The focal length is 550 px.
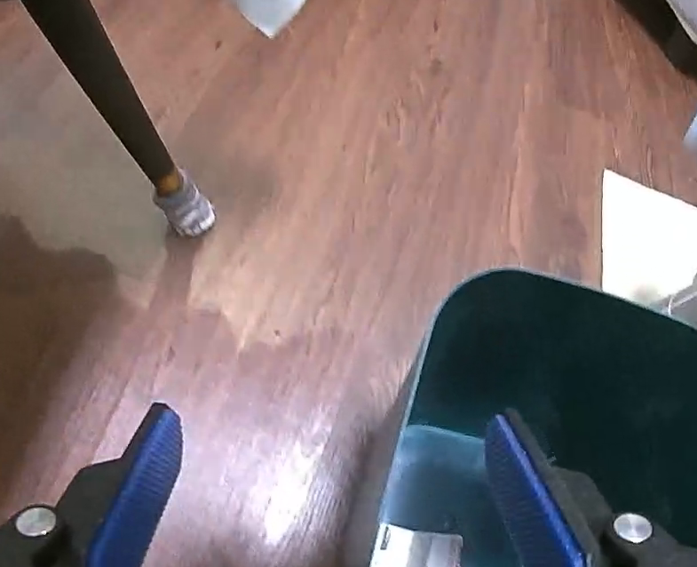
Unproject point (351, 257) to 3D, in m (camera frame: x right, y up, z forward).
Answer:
(0.003, 0.030, 0.618)

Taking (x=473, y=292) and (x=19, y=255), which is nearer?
(x=473, y=292)

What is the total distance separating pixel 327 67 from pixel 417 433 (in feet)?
1.754

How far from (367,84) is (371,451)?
0.506 meters

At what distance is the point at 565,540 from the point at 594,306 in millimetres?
255

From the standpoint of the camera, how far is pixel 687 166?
0.758 metres

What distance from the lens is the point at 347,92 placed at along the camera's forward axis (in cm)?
73.9

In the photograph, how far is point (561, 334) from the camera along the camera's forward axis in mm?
341

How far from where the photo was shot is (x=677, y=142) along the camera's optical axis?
781 millimetres

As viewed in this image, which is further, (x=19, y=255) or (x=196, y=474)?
(x=19, y=255)

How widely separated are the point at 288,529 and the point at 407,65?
2.152 feet

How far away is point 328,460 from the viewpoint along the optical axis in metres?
0.511

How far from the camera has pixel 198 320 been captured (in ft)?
1.850

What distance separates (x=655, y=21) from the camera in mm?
967

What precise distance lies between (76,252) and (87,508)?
22.93 inches

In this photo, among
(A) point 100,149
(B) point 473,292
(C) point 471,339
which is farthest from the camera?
(A) point 100,149

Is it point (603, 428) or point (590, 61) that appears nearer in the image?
point (603, 428)

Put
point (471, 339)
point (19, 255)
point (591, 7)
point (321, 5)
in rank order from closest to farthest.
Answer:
point (471, 339), point (19, 255), point (321, 5), point (591, 7)

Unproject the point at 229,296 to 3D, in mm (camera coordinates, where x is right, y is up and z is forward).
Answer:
(-128, -14, 581)

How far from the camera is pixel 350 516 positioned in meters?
0.486

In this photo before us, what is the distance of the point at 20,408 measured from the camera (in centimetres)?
49.4

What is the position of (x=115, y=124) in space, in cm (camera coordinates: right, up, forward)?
(-20.3, 13.9, 43.3)

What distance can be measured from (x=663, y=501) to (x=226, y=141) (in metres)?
0.627
